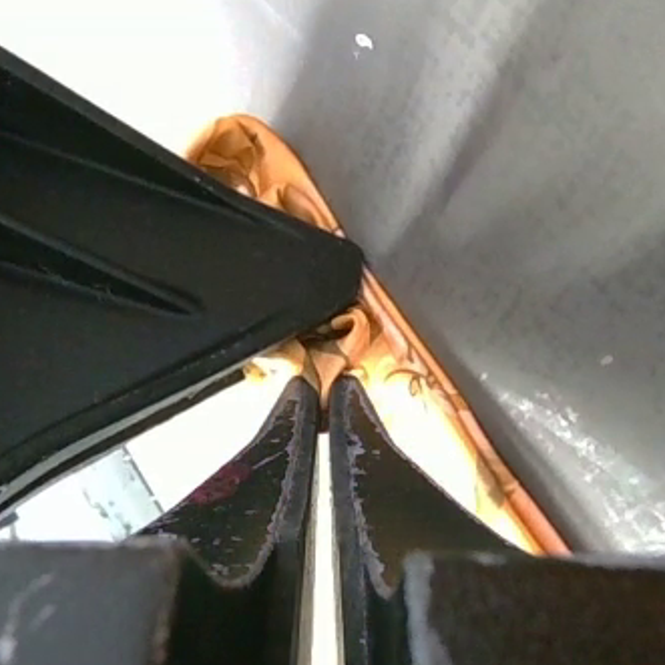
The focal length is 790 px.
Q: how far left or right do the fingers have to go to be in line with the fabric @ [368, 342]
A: right: 0.008 m
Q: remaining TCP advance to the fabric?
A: 0.007 m
